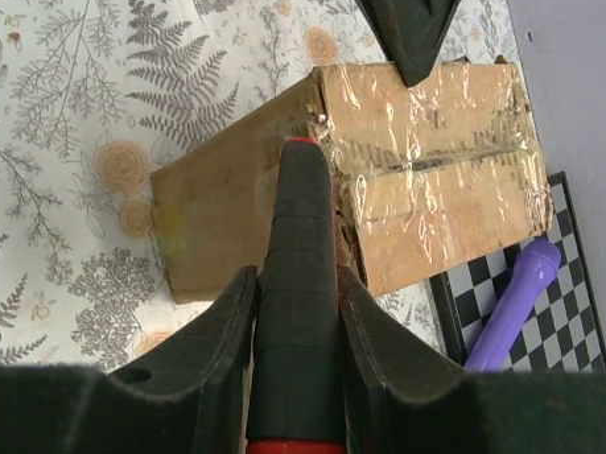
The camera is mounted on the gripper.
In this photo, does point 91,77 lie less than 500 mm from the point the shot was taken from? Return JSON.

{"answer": true}

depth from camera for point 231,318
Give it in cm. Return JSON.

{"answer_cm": 10.3}

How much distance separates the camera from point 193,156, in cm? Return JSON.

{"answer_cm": 33.5}

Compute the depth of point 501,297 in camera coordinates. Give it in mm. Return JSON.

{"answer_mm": 588}

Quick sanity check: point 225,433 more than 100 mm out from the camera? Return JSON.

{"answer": false}

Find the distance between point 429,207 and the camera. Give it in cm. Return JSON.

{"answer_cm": 25.7}

